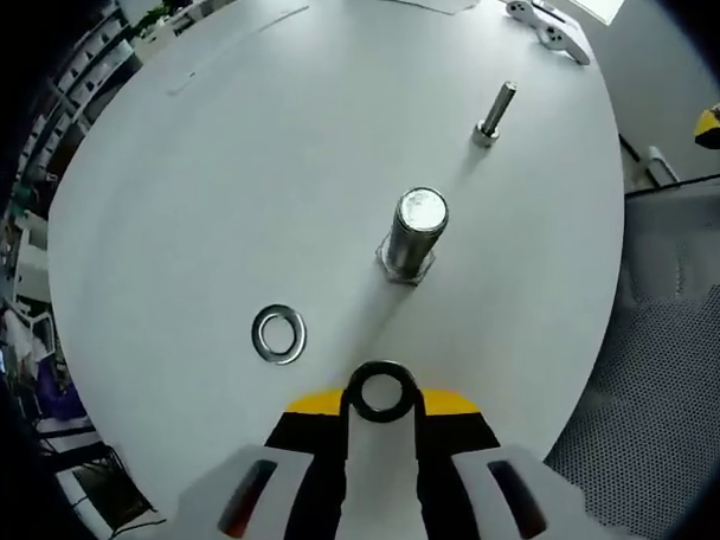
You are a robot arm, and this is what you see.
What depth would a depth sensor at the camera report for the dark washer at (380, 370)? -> 5.2 inches.
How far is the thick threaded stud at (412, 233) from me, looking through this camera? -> 3.3 inches.
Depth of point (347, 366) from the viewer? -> 5.5 inches.
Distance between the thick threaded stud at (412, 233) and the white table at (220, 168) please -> 7.0 inches.
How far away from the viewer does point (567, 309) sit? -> 5.3 inches.
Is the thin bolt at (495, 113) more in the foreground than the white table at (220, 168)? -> Yes.
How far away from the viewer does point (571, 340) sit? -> 5.1 inches.
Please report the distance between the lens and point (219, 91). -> 8.1 inches.
